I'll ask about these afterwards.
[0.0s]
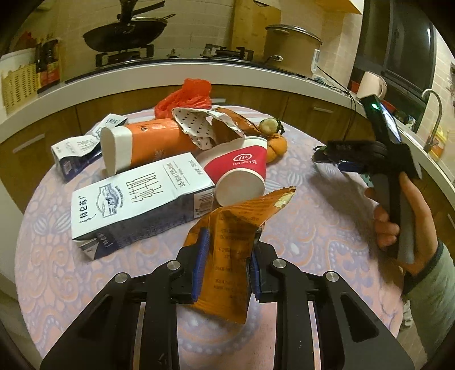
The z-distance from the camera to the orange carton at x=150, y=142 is 151mm.
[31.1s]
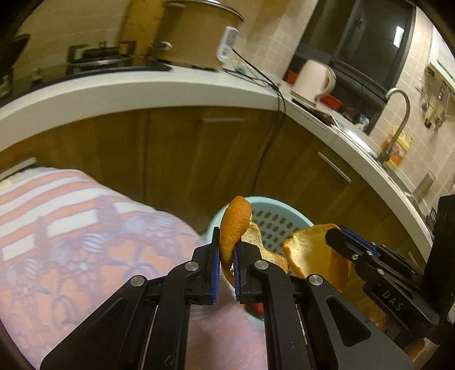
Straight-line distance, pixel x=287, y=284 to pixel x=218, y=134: 443mm.
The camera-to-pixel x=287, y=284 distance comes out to 64mm.
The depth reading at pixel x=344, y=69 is 717mm.
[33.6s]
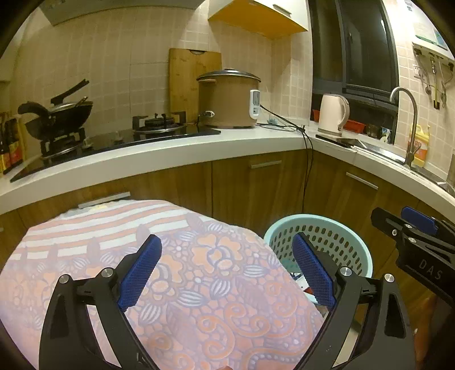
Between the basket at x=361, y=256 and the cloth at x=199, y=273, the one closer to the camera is the cloth.
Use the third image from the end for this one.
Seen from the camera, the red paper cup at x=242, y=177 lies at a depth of 155mm.
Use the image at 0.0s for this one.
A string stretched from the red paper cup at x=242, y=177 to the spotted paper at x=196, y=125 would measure 87mm.
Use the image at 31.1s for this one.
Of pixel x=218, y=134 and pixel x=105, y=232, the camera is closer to pixel x=105, y=232.
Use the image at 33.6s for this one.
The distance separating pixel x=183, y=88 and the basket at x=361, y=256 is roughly 1022mm.
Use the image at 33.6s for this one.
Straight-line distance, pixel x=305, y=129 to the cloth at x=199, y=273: 984mm.
